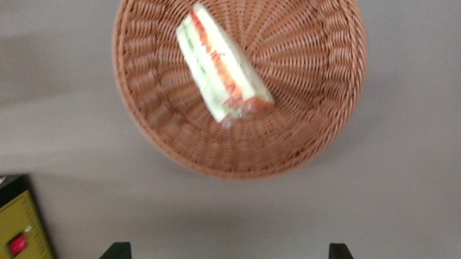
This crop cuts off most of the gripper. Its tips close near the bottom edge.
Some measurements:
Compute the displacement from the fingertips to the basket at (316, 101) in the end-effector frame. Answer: right: 8.9 cm, up: 5.6 cm, forward: 28.2 cm
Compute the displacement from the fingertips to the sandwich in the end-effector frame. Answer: left: 2.3 cm, up: 9.7 cm, forward: 19.7 cm
